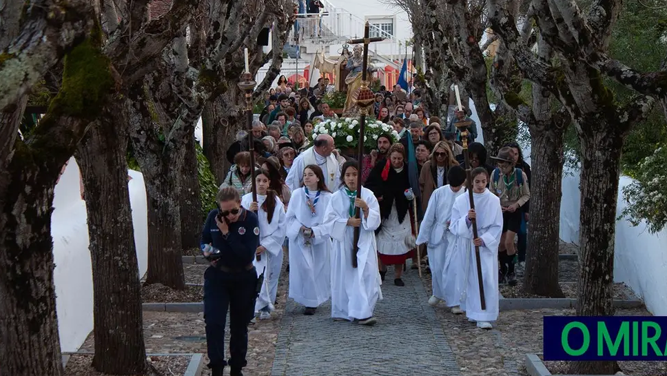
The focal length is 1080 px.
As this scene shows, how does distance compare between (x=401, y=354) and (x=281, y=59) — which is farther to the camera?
(x=281, y=59)

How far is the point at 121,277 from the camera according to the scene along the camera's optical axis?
937 cm

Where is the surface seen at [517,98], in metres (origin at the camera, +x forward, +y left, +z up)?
(12.59, -2.14, 1.04)

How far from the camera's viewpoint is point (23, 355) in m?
6.48

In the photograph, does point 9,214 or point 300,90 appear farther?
point 300,90

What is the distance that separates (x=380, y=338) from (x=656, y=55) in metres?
5.86

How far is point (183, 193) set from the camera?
15988 millimetres

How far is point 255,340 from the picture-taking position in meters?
11.2

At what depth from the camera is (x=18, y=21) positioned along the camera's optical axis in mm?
6297

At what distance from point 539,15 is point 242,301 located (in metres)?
3.41

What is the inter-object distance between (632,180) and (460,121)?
318 cm

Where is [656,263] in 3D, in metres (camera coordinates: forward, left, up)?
(11.97, -3.59, -0.84)

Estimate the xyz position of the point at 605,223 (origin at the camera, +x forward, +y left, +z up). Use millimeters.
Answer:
(8897, -2243, -296)

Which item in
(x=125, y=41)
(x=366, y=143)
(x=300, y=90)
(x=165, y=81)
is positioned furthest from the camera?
(x=300, y=90)

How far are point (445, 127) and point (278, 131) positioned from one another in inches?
252

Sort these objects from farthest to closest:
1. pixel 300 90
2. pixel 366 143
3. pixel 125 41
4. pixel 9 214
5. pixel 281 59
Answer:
pixel 300 90 > pixel 281 59 > pixel 366 143 > pixel 125 41 > pixel 9 214

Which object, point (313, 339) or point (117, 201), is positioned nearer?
point (117, 201)

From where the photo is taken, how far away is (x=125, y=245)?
9375 millimetres

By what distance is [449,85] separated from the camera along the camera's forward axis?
89.7ft

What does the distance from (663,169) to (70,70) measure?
760 cm

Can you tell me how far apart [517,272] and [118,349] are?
6.92 metres

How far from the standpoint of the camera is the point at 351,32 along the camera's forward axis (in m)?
62.6

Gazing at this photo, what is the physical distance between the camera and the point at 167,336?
11.3 metres
